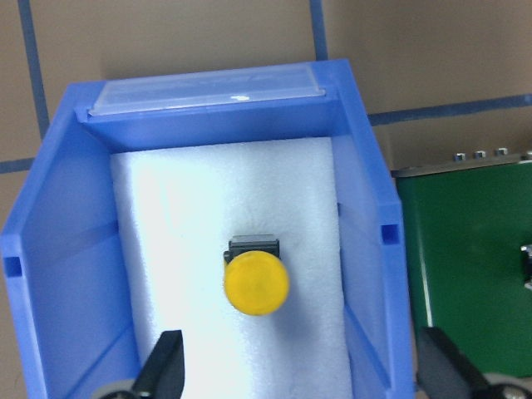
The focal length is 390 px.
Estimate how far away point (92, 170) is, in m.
0.272
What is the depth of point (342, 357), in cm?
30.4
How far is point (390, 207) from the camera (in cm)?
18.9
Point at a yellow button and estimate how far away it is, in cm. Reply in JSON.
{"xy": [258, 280], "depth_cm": 22.2}
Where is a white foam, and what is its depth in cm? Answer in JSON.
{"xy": [185, 199], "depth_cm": 29.7}
